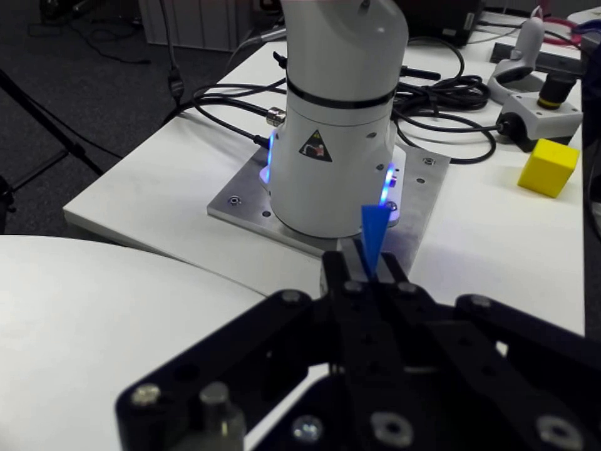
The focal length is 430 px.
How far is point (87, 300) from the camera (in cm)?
45.0
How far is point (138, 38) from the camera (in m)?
2.72
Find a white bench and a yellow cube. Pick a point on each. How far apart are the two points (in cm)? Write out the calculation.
White bench: pixel (163, 182), depth ~ 59.0 cm
Yellow cube: pixel (549, 168), depth ~ 55.0 cm
Gap in the image plane ~ 50.5 cm
Depth gap = 59.0 - 55.0 = 4.0 cm
Distance = sqrt(gap in the image plane**2 + depth gap**2) = sqrt(50.5**2 + 4.0**2) = 50.7 cm
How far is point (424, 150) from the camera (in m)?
0.62
